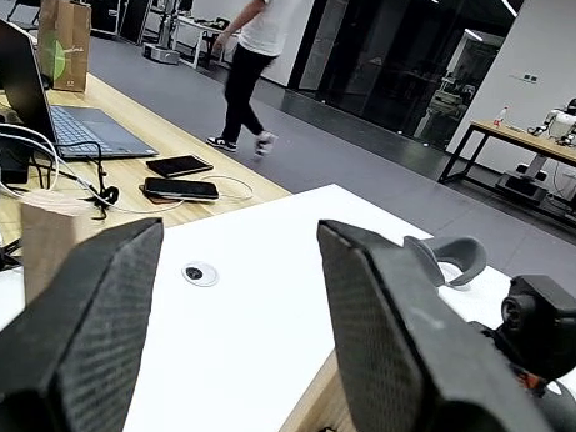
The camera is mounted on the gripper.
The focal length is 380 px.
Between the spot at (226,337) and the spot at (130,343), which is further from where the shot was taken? Probably the spot at (226,337).
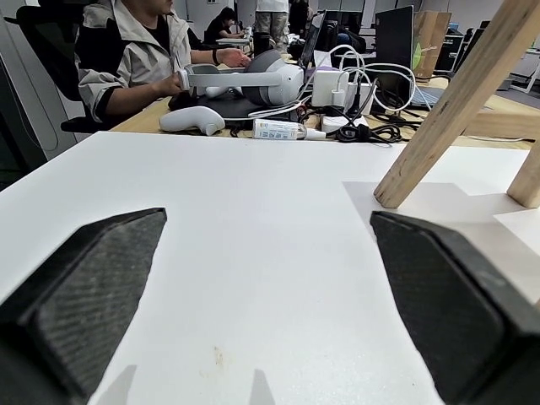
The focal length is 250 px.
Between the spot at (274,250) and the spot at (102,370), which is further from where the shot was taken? Probably the spot at (274,250).
